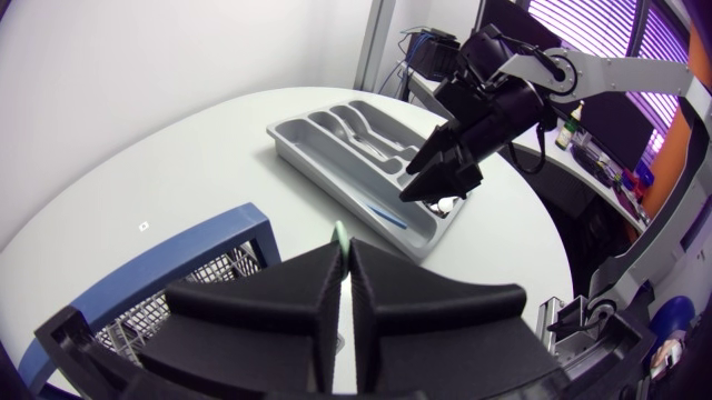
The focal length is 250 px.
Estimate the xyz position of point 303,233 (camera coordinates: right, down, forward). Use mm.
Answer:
(-62, 77, 362)

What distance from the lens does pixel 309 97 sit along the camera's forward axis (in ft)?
2.365

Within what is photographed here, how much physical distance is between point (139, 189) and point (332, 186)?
1.183 ft

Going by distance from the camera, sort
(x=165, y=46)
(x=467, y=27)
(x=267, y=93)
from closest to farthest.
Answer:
(x=165, y=46)
(x=267, y=93)
(x=467, y=27)

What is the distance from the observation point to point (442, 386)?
0.085 feet

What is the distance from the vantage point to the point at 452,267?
35.7 cm

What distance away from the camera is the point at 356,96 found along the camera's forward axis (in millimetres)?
781

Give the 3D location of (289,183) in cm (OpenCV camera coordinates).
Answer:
(-9.8, 0.4, 43.5)

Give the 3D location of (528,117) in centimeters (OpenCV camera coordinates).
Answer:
(19.9, -7.0, 21.5)

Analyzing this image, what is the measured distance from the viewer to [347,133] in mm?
527

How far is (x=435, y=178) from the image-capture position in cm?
25.1

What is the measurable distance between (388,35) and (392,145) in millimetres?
1033

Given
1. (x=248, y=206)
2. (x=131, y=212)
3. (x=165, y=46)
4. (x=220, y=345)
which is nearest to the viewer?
(x=220, y=345)

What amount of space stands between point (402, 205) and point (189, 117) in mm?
553

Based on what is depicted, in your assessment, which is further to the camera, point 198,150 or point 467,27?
point 467,27

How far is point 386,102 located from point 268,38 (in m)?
0.432

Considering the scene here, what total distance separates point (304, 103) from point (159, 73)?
405 millimetres

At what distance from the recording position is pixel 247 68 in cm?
66.1

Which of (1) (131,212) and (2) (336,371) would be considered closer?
(2) (336,371)

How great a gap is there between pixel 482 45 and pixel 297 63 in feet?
2.401

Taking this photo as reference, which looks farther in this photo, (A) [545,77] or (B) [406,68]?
(B) [406,68]

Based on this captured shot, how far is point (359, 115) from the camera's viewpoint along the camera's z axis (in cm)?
56.9

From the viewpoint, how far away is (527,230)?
0.449 meters
